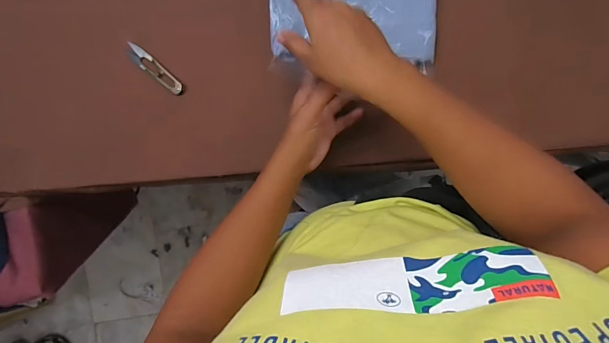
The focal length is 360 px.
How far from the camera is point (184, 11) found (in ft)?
1.644

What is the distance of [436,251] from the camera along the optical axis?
233 millimetres

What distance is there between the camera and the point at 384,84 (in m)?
0.303

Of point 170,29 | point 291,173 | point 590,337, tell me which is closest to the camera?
point 590,337

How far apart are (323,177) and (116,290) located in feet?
4.237

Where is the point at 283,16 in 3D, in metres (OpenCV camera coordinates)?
(-0.025, -0.189, 0.436)

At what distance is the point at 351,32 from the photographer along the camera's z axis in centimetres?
31.2

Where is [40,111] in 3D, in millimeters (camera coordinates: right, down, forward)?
(-368, -83, 501)

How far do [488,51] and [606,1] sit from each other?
6.38 inches

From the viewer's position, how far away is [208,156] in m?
0.488

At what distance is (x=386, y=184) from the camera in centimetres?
66.0

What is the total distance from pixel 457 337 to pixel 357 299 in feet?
0.174

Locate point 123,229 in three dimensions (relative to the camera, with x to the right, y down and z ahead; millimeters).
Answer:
(-718, 230, 1423)

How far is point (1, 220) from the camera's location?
1.802 ft

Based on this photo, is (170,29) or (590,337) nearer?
(590,337)

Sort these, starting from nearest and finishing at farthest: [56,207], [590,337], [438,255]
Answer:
[590,337], [438,255], [56,207]

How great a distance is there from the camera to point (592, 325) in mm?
181

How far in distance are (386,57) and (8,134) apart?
545mm

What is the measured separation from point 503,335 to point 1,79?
66.5 centimetres

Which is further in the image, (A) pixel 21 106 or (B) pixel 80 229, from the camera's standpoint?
(B) pixel 80 229

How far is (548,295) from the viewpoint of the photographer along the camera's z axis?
19.0 centimetres

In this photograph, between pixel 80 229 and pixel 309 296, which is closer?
pixel 309 296

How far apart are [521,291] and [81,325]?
1.818 meters
